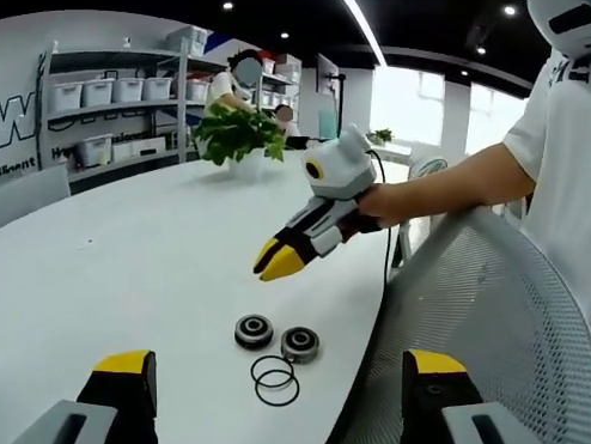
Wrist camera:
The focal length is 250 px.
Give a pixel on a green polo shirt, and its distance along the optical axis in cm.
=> not in this picture
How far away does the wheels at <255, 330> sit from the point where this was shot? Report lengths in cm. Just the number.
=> 25.8
